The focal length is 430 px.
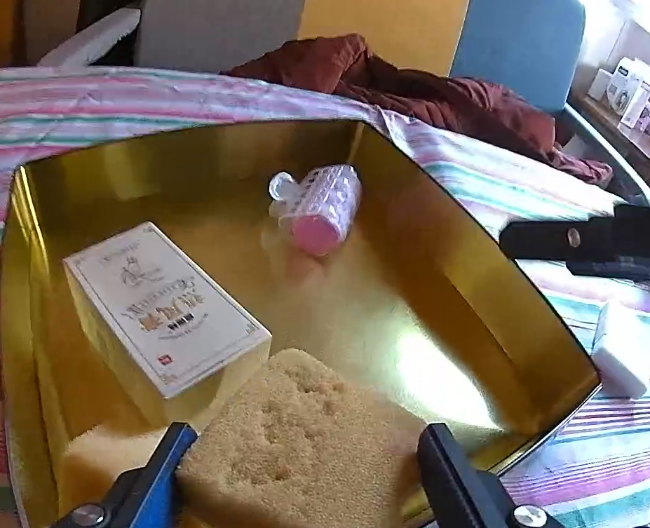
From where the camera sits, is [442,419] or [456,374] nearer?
[442,419]

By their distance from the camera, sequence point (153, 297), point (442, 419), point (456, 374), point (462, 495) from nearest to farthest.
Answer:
point (462, 495), point (153, 297), point (442, 419), point (456, 374)

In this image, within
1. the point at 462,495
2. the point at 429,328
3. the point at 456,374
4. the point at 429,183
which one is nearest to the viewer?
the point at 462,495

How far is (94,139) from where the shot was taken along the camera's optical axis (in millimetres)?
349

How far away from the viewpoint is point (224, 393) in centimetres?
16.1

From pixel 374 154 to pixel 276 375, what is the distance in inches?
9.97

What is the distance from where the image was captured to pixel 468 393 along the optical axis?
23.5 cm

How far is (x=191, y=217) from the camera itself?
0.29 meters

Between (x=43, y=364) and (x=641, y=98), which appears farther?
(x=641, y=98)

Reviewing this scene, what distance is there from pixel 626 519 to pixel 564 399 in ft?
0.32

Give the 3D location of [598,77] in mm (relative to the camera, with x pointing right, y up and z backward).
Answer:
(988, 707, -1233)

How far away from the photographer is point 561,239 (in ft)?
0.48

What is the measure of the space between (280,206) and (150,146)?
10.2 cm

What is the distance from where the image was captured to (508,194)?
0.45 m

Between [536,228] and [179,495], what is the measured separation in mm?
156

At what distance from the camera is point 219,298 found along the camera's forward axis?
0.574 ft

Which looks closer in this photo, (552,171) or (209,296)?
(209,296)

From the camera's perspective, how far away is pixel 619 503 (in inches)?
7.65

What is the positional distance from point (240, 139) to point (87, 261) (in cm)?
16.6

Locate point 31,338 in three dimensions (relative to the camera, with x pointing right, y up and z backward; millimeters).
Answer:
(-156, -35, -189)

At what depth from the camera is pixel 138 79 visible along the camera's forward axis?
0.46 m

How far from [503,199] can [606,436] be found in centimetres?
27.3

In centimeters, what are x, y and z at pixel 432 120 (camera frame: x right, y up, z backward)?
(15.8, 21.5, -60.2)
